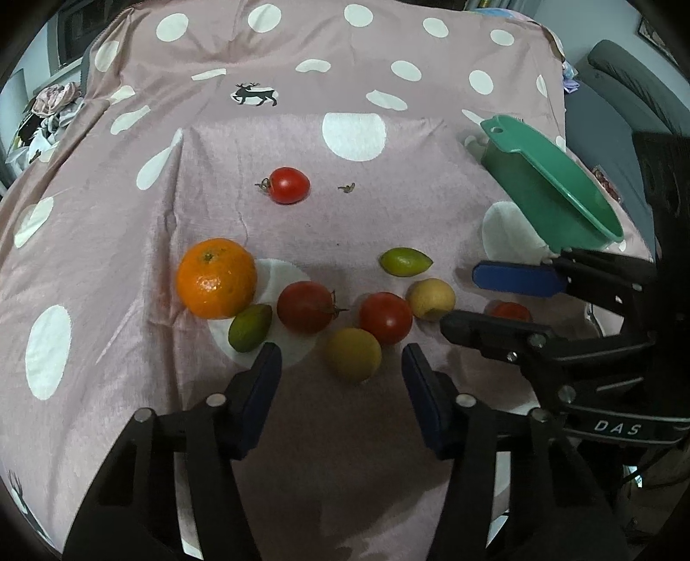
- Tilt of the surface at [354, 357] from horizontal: 15 degrees
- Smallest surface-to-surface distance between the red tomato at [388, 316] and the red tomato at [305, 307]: 1.0cm
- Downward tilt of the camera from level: 57 degrees
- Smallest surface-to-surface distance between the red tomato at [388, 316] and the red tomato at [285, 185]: 9.3cm
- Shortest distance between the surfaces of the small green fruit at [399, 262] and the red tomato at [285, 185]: 7.2cm
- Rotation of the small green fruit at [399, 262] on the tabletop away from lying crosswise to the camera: 2 degrees
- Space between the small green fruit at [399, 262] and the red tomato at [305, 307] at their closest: 4.4cm
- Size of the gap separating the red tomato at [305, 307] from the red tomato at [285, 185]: 7.5cm
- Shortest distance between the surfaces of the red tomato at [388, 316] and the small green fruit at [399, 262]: 2.9cm
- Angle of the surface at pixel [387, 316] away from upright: 78 degrees
